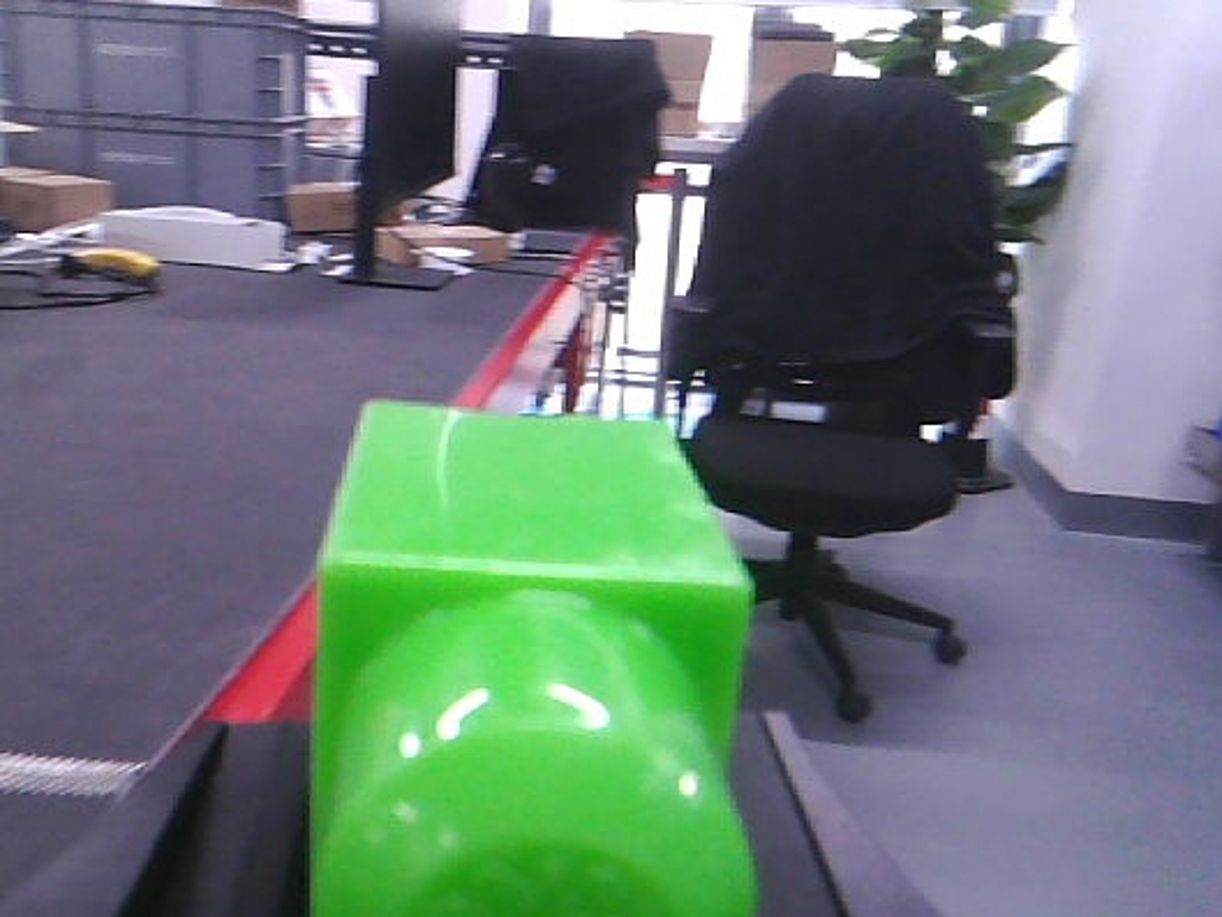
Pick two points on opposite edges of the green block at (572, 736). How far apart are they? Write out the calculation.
Physical size ≈ 3.5 cm
Edges: (313, 736), (733, 736)
Size in pixels = 733 − 313 = 420 px
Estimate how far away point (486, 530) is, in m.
0.098
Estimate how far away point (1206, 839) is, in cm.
187.7
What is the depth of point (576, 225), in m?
2.837
